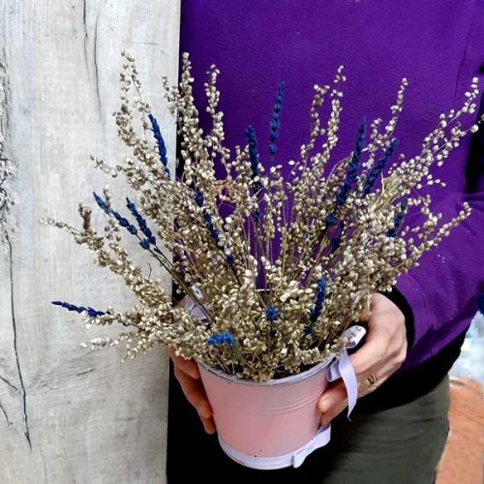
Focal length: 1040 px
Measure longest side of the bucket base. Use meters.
0.090
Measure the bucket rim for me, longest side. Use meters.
0.109
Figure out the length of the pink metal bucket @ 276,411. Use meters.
0.130
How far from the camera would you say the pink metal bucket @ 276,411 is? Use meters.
0.895
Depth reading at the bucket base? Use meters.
0.936
